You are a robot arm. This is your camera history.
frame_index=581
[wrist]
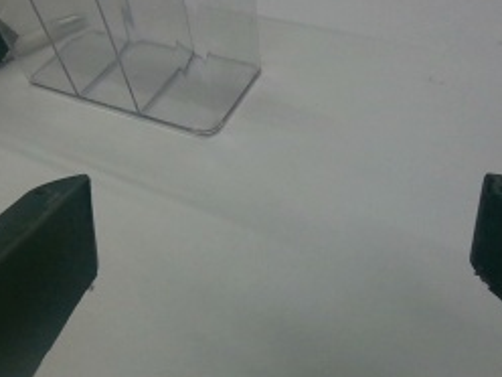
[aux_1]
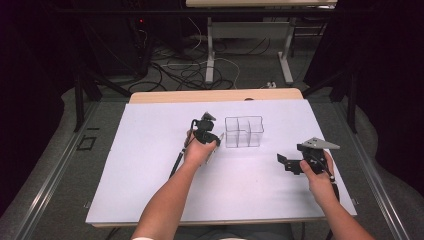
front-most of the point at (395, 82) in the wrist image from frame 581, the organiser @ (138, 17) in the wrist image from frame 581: the organiser @ (138, 17) in the wrist image from frame 581
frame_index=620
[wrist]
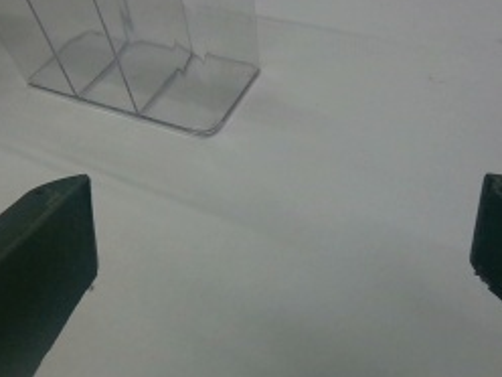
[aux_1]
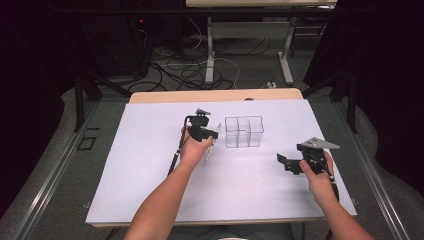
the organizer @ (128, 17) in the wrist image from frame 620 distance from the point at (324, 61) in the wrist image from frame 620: 111 mm
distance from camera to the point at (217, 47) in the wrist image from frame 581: 187 mm
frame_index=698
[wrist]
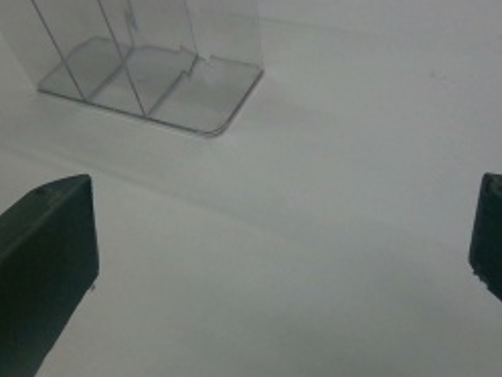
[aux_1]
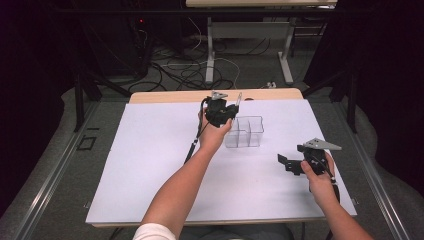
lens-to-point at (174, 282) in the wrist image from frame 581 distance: 167 mm
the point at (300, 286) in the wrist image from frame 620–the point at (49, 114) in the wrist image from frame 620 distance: 163 mm
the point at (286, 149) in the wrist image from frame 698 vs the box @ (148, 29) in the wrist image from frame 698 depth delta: 29 mm
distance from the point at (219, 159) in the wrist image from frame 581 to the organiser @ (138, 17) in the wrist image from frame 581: 70 mm
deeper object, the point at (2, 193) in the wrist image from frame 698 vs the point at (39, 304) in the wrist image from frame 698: the point at (2, 193) in the wrist image from frame 698
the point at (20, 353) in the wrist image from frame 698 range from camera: 68 mm
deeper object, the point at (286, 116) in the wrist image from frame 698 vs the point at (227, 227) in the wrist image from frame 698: the point at (286, 116) in the wrist image from frame 698
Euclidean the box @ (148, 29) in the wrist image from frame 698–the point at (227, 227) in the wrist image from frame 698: 87 mm
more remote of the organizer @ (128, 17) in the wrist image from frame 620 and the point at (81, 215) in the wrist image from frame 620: the organizer @ (128, 17) in the wrist image from frame 620
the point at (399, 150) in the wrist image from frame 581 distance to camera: 196 mm
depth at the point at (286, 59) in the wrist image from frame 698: 246 mm
